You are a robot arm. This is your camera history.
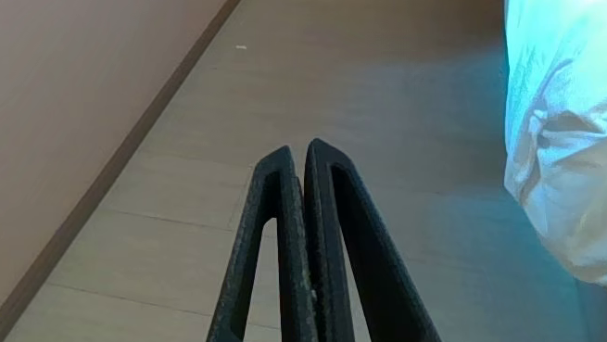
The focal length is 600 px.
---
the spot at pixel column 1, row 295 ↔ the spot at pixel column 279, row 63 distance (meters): 0.92
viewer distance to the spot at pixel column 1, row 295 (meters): 0.83
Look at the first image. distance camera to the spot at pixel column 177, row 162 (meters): 1.20
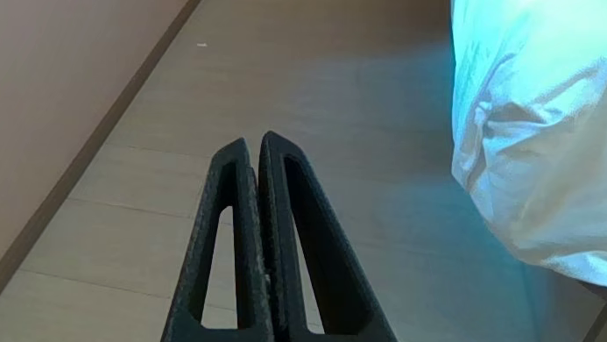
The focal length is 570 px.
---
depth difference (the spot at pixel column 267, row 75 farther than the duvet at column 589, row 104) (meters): 0.94
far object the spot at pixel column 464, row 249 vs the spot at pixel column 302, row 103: spot at pixel column 302, row 103
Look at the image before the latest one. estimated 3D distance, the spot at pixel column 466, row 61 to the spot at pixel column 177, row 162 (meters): 0.82
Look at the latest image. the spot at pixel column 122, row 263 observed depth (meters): 0.94
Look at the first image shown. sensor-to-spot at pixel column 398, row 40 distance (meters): 1.67
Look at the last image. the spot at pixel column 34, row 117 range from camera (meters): 0.91
